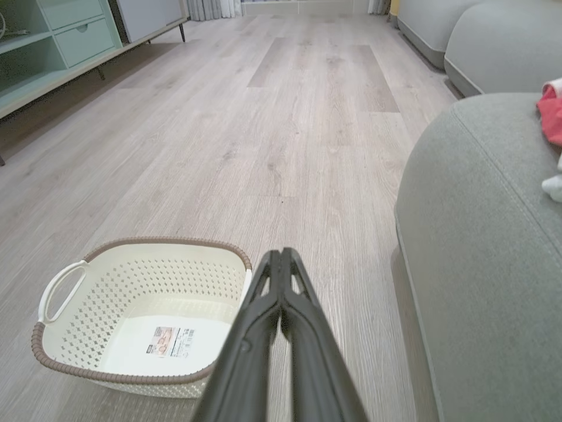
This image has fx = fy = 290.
A vertical line starts at the photo's centre and slides sideways. To reach a side edge without ever crossing the fabric at (529,267), which way should it slide, right or left?
left

Suppose the fabric at (529,267) gets bumped rightward in the photo. Does that move it toward the centre?
no

